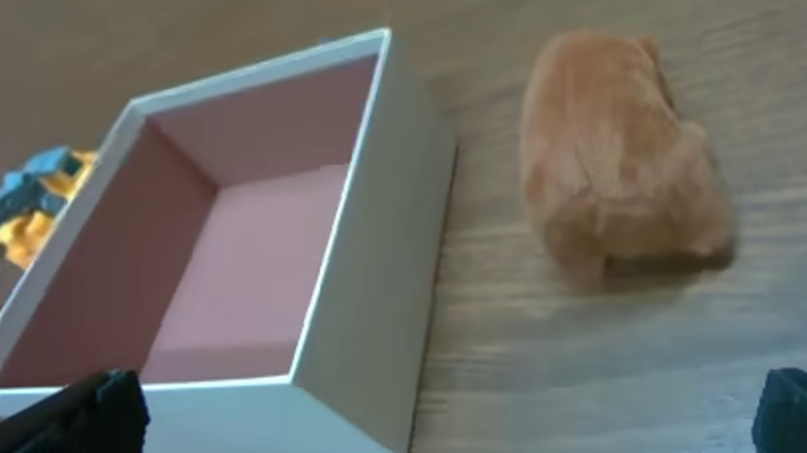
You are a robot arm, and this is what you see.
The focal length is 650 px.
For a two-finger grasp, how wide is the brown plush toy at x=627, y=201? About 7.6 centimetres.
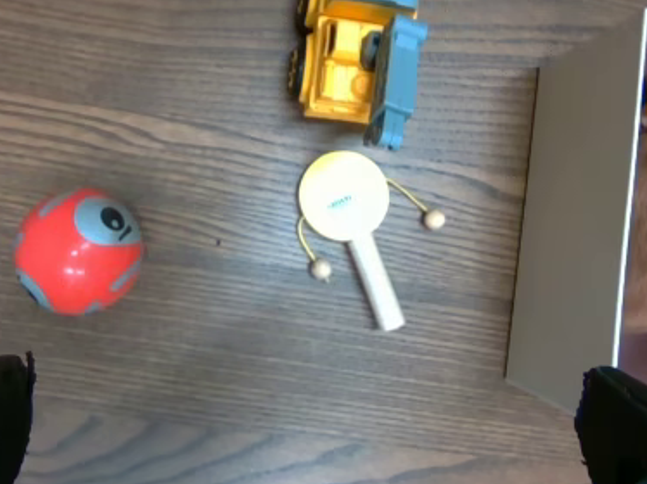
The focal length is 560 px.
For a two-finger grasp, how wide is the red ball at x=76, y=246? About 5.5 centimetres.
